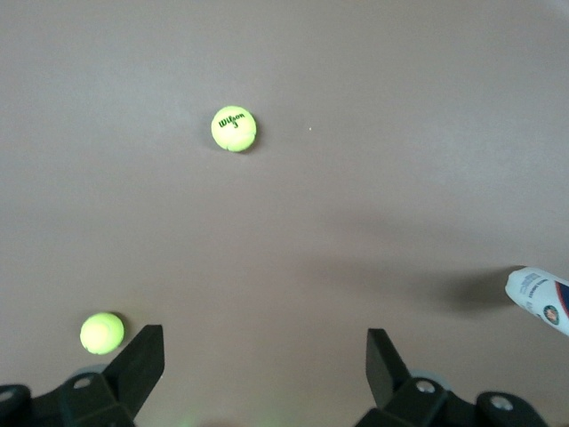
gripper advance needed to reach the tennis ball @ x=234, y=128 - 36 centimetres
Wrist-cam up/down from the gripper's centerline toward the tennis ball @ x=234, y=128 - up
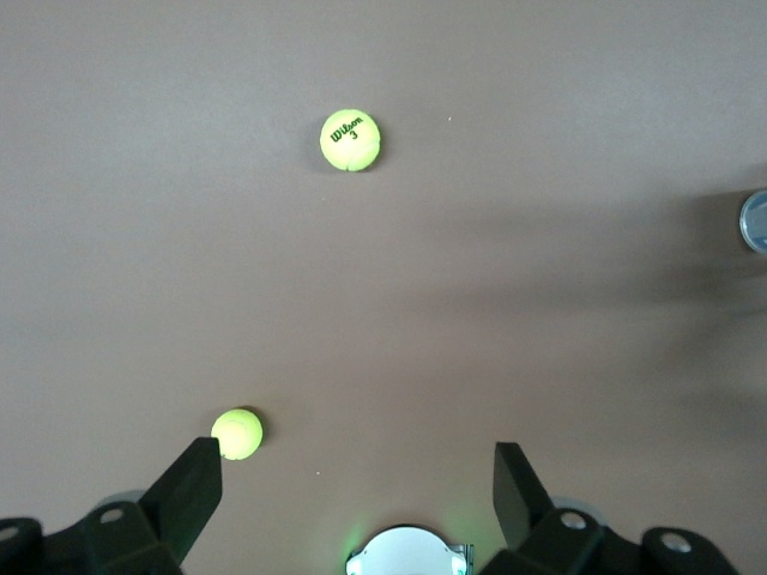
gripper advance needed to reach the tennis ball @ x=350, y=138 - 36 centimetres
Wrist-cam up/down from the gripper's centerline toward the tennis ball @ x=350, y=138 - up
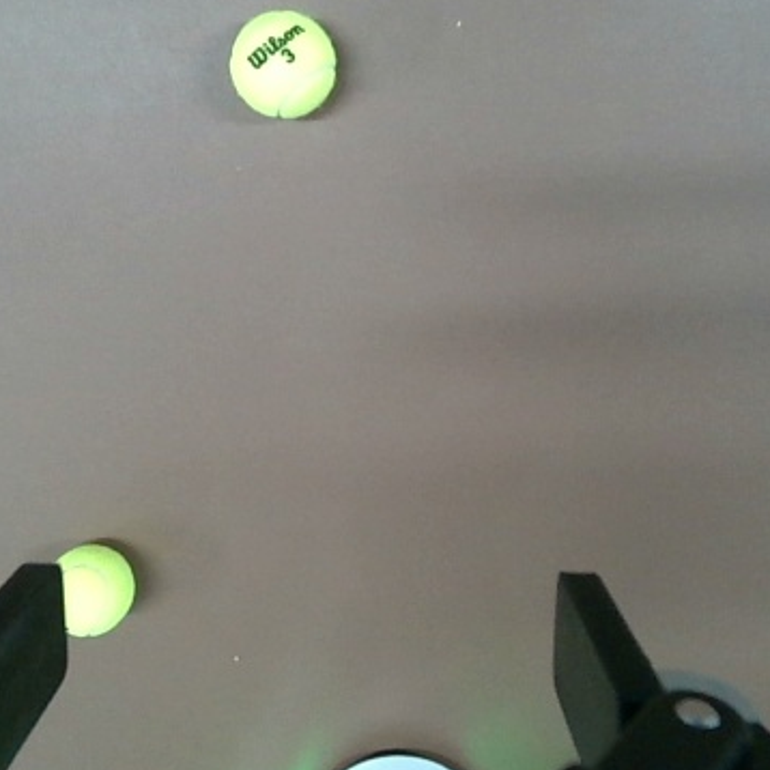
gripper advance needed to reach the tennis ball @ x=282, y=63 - 37 centimetres
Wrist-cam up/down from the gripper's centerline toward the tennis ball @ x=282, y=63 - up
